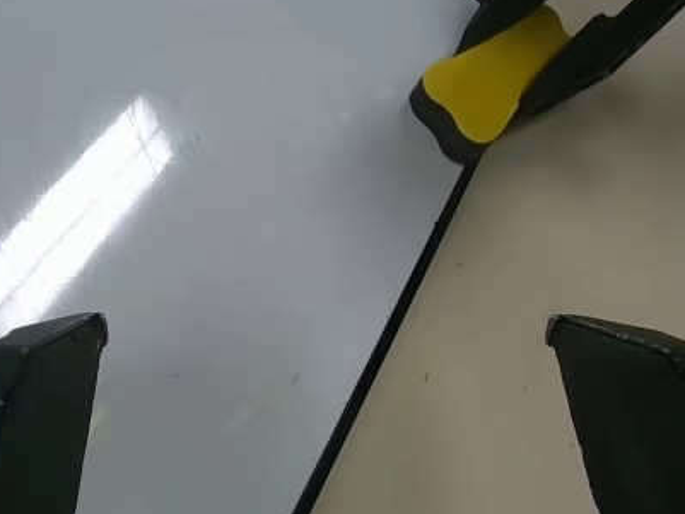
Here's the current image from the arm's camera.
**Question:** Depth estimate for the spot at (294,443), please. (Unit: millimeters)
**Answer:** Around 187 millimeters.

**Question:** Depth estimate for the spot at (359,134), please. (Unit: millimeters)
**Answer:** Around 243 millimeters.

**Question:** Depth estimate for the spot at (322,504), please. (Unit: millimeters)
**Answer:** Around 191 millimeters.

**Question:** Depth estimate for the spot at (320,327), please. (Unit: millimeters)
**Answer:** Around 204 millimeters.

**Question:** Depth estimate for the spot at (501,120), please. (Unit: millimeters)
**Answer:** Around 243 millimeters.

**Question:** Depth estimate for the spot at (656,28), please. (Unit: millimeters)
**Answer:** Around 233 millimeters.

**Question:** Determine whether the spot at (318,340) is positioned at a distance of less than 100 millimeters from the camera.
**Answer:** nope

